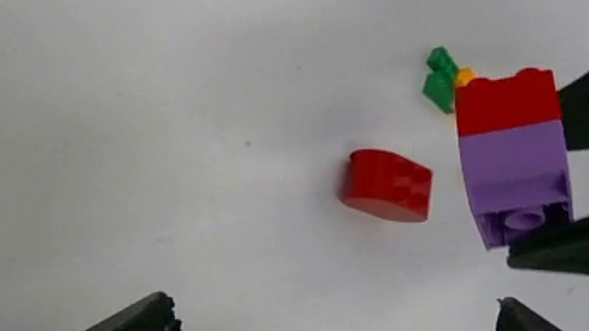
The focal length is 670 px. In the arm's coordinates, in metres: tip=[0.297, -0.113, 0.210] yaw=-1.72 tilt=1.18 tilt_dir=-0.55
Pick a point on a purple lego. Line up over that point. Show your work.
Purple lego: pixel (516, 175)
Going straight down, the gripper lands at: (37, 309)
Error right in the image ≈ 0.075 m
Error up in the image ≈ 0.043 m
Image right, in the arm's axes = (cos(yaw), sin(yaw)) = (cos(-1.72), sin(-1.72)) = (-0.149, -0.989)
Image up, in the arm's axes = (-sin(yaw), cos(yaw)) = (0.989, -0.149)
Move = error right × image right + error up × image up = 0.075 × (-0.149, -0.989) + 0.043 × (0.989, -0.149) = (0.031, -0.081) m
New position = tip + move = (0.297, -0.113) + (0.031, -0.081) = (0.328, -0.194) m
Distance to move = √(0.031² + (-0.081)²) = 0.087 m
Lined up to begin with (within 0.02 m)? 0.087 ≥ 0.02, so no
